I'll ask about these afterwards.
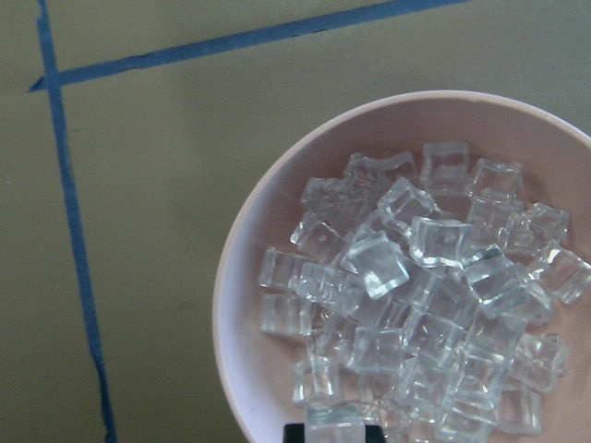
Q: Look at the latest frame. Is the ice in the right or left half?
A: Right
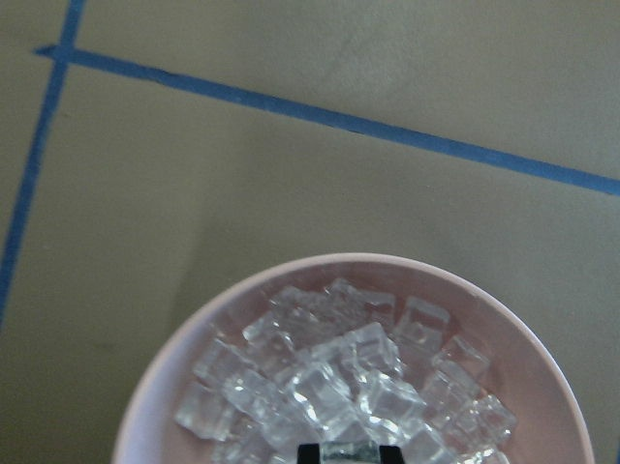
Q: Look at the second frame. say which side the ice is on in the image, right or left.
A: Left
